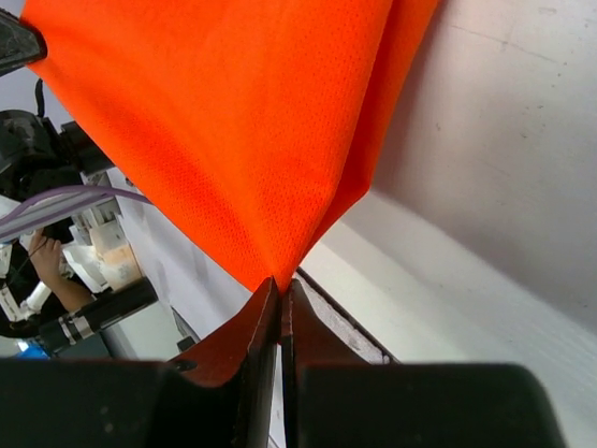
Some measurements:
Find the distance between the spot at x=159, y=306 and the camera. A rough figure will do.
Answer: Approximately 1.04m.
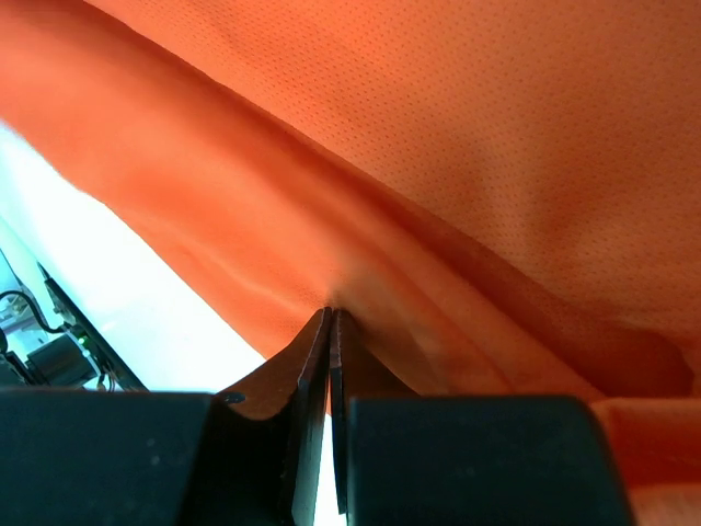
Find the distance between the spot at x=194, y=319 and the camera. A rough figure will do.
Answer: Approximately 0.25m.
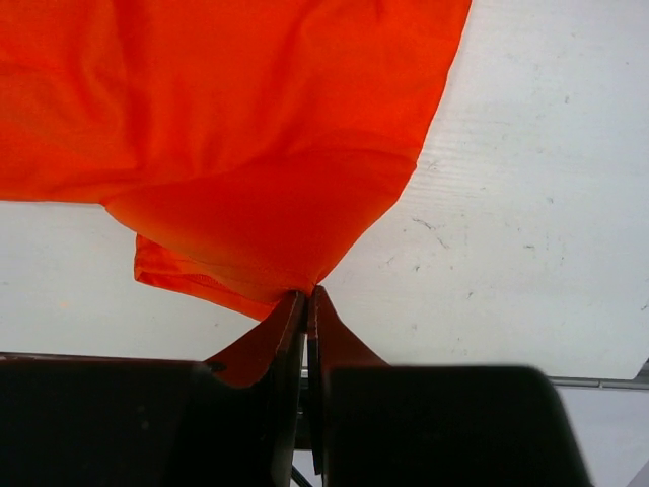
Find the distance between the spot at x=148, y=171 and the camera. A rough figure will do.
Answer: Approximately 0.23m.
